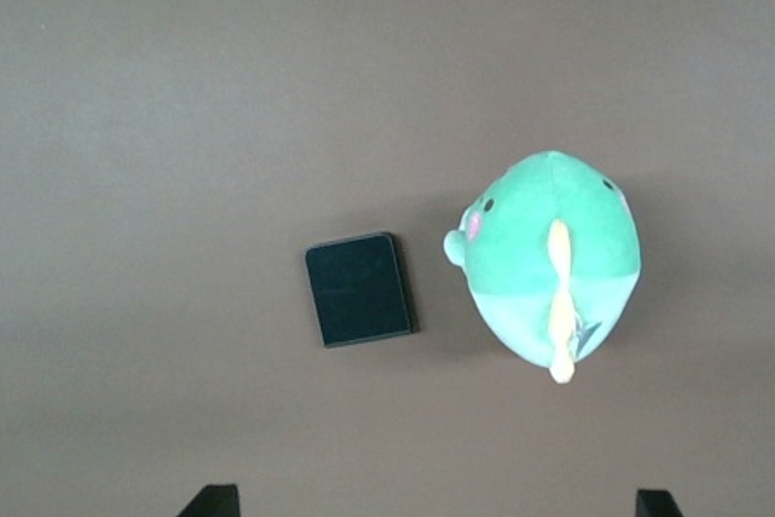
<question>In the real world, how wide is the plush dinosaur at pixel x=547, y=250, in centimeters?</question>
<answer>Roughly 10.5 cm.</answer>
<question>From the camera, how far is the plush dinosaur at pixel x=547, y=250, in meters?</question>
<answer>Somewhere near 0.359 m.</answer>
